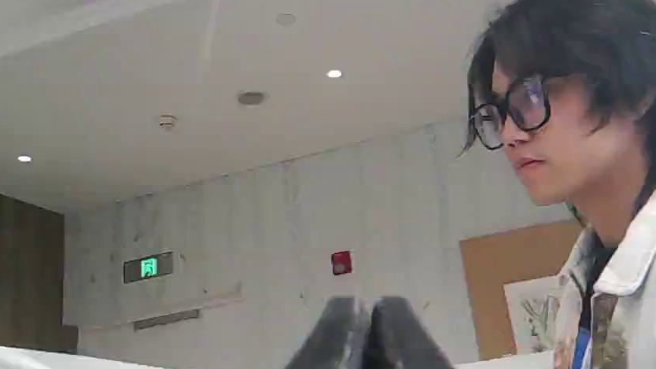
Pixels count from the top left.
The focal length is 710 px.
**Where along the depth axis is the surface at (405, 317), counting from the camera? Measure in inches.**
Around 4.1 inches

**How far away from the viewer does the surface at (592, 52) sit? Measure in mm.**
Around 634 millimeters

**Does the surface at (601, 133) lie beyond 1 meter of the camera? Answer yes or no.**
No

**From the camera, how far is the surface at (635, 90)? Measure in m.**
Around 0.629 meters

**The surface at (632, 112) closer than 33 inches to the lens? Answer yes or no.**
Yes

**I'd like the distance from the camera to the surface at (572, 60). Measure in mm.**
Around 641 millimeters

